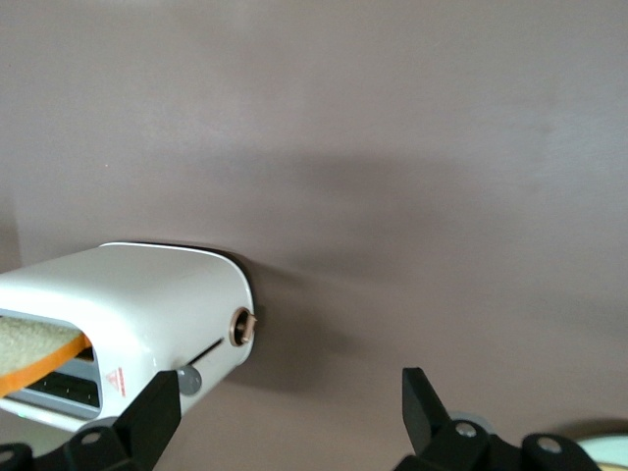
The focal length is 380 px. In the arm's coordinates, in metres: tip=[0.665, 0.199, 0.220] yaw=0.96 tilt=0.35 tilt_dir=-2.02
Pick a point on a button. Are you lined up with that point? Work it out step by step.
Button: at (189, 381)
Where the gripper would land: (388, 251)
Offset right in the picture ≈ -0.123 m
Offset up in the picture ≈ -0.077 m
Picture right, in the arm's axes = (cos(yaw), sin(yaw)) = (cos(0.96), sin(0.96)) = (0.574, 0.819)
Picture up, in the arm's axes = (-sin(yaw), cos(yaw)) = (-0.819, 0.574)
Move = offset right × picture right + offset up × picture up = -0.123 × (0.574, 0.819) + (-0.077) × (-0.819, 0.574) = (-0.008, -0.145) m
Goal = tip + move = (0.665, 0.199) + (-0.008, -0.145) = (0.657, 0.054) m
Distance to move = √((-0.008)² + (-0.145)²) = 0.145 m
Lined up (within 0.02 m)? 0.145 ≥ 0.02, so no
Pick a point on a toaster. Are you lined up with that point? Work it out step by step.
Toaster: at (148, 295)
Where the gripper would land: (388, 251)
Offset right in the picture ≈ -0.169 m
Offset up in the picture ≈ -0.020 m
Picture right, in the arm's axes = (cos(yaw), sin(yaw)) = (cos(0.96), sin(0.96)) = (0.574, 0.819)
Picture up, in the arm's axes = (-sin(yaw), cos(yaw)) = (-0.819, 0.574)
Move = offset right × picture right + offset up × picture up = -0.169 × (0.574, 0.819) + (-0.020) × (-0.819, 0.574) = (-0.081, -0.150) m
Goal = tip + move = (0.665, 0.199) + (-0.081, -0.150) = (0.584, 0.049) m
Distance to move = √((-0.081)² + (-0.150)²) = 0.170 m
Lined up (within 0.02 m)? 0.170 ≥ 0.02, so no
